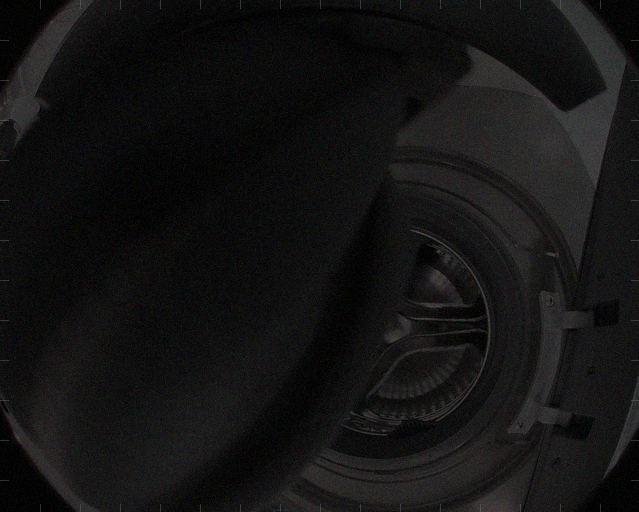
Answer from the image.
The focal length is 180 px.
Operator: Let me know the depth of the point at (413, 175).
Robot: Around 7.9 inches
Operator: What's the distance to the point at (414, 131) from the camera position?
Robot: Around 8.4 inches
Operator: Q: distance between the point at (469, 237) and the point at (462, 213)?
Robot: Around 1.0 inches
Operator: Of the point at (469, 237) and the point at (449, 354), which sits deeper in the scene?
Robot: The point at (449, 354)
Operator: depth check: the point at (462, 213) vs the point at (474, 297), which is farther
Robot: The point at (474, 297)
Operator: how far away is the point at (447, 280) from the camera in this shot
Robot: Around 14.8 inches
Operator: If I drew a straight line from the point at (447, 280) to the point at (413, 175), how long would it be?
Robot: Around 12.1 inches
